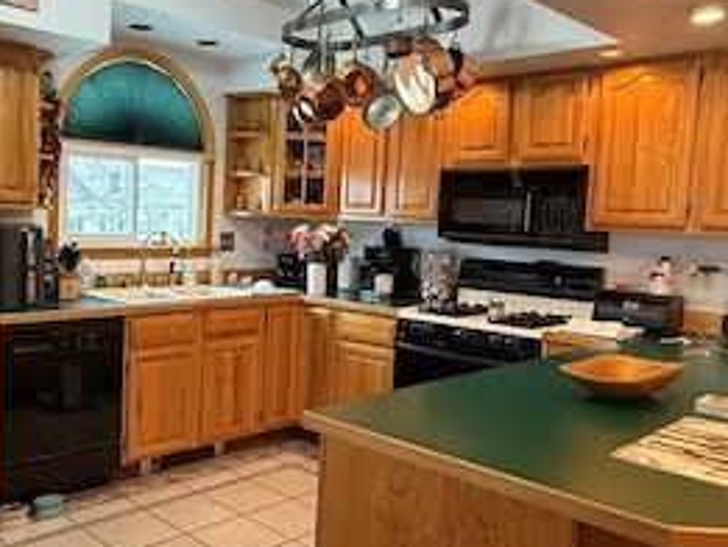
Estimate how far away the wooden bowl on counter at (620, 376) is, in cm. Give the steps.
Edges: (559, 367), (669, 384)
True span ≈ 30.3 cm
Span in pixels = √((669 - 559)² + (384 - 367)²) = 111 px
Focal length ≈ 730 px
Depth = focal length · true span / span in pixels = 730 · 30.3 / 111 = 199.3 cm
